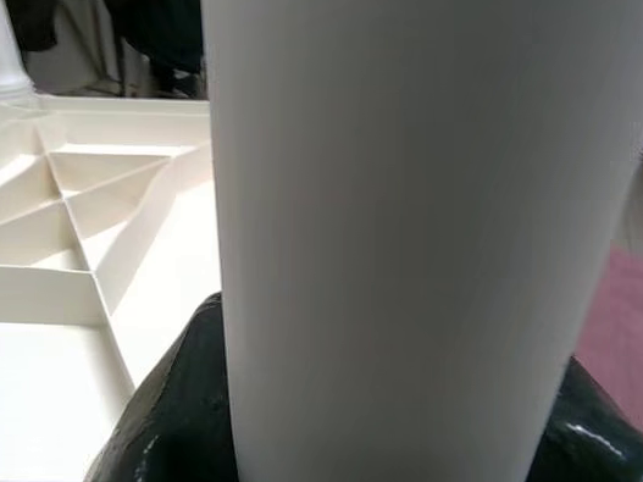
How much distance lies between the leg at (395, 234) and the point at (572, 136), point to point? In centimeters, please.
2 centimeters
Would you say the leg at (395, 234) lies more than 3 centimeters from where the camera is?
Yes
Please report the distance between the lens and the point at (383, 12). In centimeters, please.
5 centimeters
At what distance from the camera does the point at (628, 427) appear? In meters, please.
0.06 meters
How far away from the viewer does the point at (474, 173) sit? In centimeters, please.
5 centimeters
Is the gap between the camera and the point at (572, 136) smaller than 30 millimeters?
No
